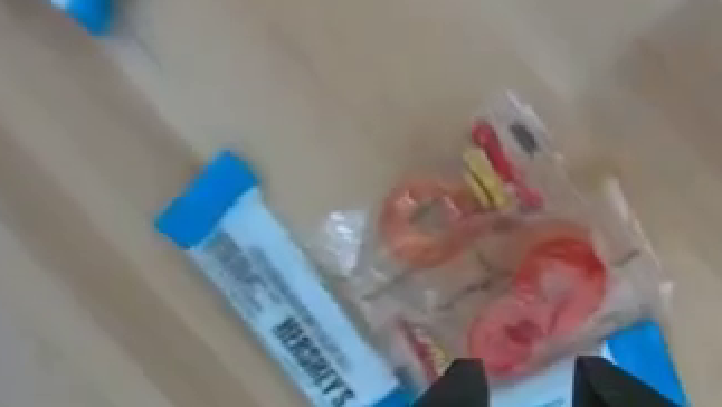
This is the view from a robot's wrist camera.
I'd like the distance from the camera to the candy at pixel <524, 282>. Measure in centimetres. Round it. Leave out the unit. 19
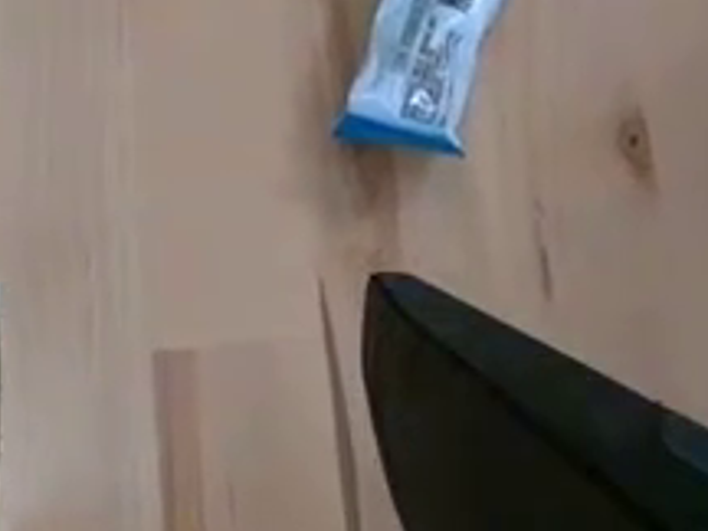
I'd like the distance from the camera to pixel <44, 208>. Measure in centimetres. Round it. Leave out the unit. 27
